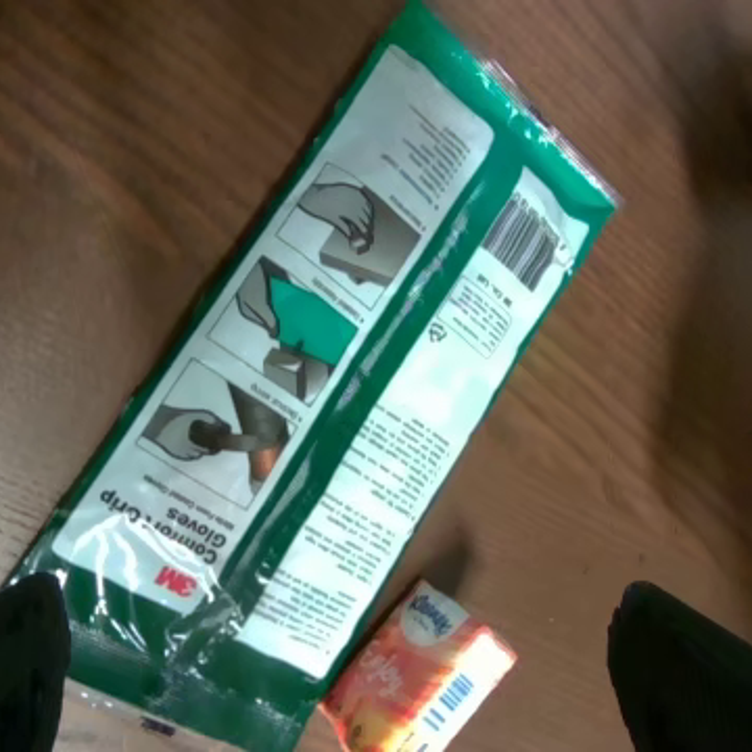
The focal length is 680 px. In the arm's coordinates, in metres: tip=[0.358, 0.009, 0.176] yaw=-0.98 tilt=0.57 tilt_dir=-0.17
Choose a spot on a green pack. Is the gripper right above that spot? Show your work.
Green pack: at (224, 535)
Going straight down, the gripper lands at: (154, 441)
Gap right in the picture ≈ 0.026 m
Gap up in the picture ≈ -0.038 m
Picture right, in the arm's axes = (cos(yaw), sin(yaw)) = (cos(-0.98), sin(-0.98)) = (0.557, -0.830)
Picture up, in the arm's axes = (-sin(yaw), cos(yaw)) = (0.830, 0.557)
Move = gap right × picture right + gap up × picture up = 0.026 × (0.557, -0.830) + (-0.038) × (0.830, 0.557) = (-0.017, -0.043) m
New position = tip + move = (0.358, 0.009) + (-0.017, -0.043) = (0.341, -0.034) m
Distance to move = √((-0.017)² + (-0.043)²) = 0.046 m
Lined up (within 0.02 m)? 0.046 ≥ 0.02, so no
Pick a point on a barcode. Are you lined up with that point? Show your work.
Barcode: at (521, 241)
Going straight down, the gripper lands at: (154, 441)
Gap right in the picture ≈ 0.161 m
Gap up in the picture ≈ 0.084 m
Picture right, in the arm's axes = (cos(yaw), sin(yaw)) = (cos(-0.98), sin(-0.98)) = (0.557, -0.830)
Picture up, in the arm's axes = (-sin(yaw), cos(yaw)) = (0.830, 0.557)
Move = gap right × picture right + gap up × picture up = 0.161 × (0.557, -0.830) + 0.084 × (0.830, 0.557) = (0.159, -0.087) m
New position = tip + move = (0.358, 0.009) + (0.159, -0.087) = (0.517, -0.078) m
Distance to move = √(0.159² + (-0.087)²) = 0.181 m
Lined up (within 0.02 m)? 0.181 ≥ 0.02, so no
